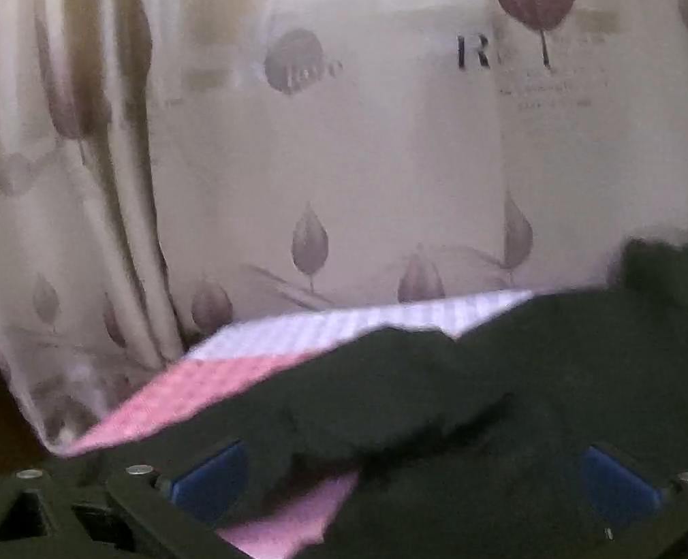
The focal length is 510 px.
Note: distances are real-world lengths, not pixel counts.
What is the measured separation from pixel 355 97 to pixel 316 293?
249 millimetres

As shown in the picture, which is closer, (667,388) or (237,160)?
(667,388)

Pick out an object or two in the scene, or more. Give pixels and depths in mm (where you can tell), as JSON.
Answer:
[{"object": "black jacket", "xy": [663, 387], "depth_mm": 303}, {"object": "pink-and-white checked bed cover", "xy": [259, 366]}, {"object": "leaf-print curtain", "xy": [355, 107], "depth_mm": 565}]

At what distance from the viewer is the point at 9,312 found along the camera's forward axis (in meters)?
0.762

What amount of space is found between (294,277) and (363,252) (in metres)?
0.099

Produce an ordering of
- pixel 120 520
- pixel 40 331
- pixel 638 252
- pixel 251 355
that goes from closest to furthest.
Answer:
pixel 120 520 < pixel 638 252 < pixel 251 355 < pixel 40 331

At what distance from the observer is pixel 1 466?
72.5 centimetres

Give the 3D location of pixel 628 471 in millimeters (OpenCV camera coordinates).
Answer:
(64, 43, 97)

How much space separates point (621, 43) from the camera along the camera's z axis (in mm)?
427

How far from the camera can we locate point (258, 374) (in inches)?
20.39

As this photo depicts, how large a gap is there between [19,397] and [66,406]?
96 mm

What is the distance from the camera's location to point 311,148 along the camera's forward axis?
0.594m

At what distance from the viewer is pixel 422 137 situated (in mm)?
553

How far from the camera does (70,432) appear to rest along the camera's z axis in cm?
82.4

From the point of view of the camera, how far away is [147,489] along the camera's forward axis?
0.087 meters

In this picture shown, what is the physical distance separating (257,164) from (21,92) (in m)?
0.496

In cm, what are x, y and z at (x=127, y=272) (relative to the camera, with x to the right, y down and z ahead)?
(-29.0, -1.4, 63.7)

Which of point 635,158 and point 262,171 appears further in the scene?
point 262,171
